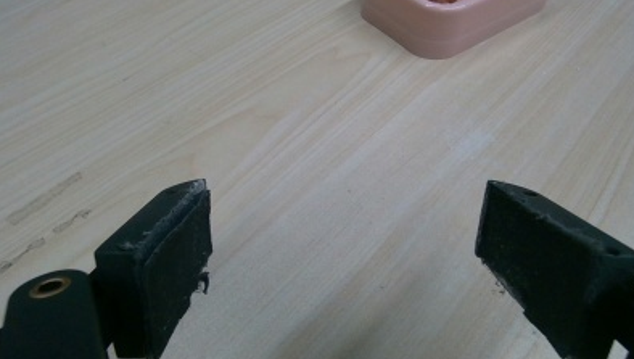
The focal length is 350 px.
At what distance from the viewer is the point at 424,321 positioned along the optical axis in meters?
0.142

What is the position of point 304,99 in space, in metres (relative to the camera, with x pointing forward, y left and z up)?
(0.215, 0.008, 0.050)

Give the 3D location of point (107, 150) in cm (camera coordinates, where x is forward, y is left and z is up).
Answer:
(20.1, 12.2, 1.7)

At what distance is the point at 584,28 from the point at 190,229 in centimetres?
28.9

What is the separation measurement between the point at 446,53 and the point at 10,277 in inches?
10.60

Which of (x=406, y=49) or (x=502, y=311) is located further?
(x=406, y=49)

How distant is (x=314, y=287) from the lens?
15.2cm

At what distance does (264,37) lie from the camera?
0.252m

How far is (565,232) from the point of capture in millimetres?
71

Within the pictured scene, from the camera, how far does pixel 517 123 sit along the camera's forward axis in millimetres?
197

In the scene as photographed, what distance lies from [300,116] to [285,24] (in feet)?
0.309

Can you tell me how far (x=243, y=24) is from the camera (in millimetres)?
261

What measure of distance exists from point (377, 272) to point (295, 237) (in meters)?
0.041

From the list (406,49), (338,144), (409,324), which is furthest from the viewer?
(406,49)

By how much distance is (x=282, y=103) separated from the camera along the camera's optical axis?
214 millimetres

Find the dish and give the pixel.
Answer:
(457,16)

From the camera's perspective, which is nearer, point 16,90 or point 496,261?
point 496,261

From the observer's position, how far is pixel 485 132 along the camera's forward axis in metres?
0.194
